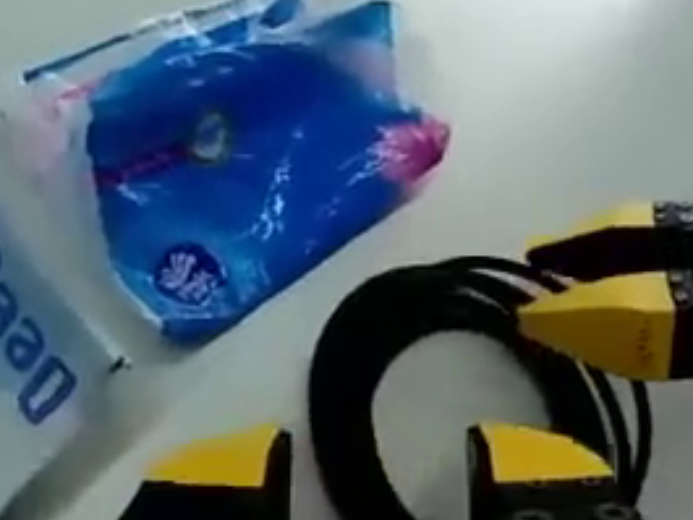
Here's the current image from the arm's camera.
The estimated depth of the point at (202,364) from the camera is 13.8 cm.
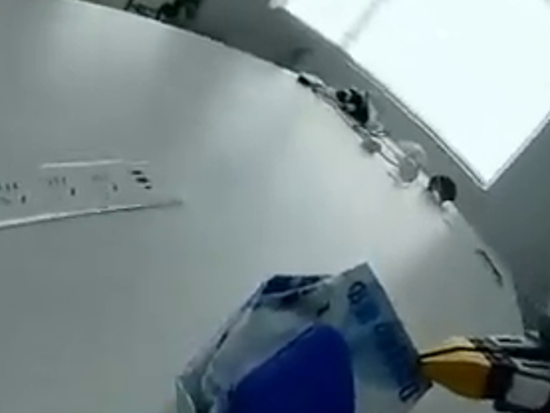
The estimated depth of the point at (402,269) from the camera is 61.9 cm.
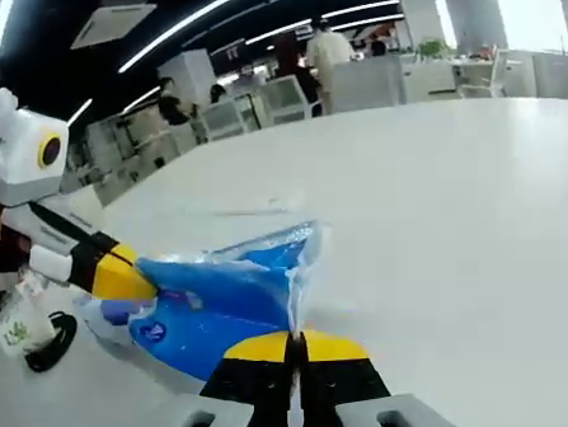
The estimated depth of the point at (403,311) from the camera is 16.8 cm.
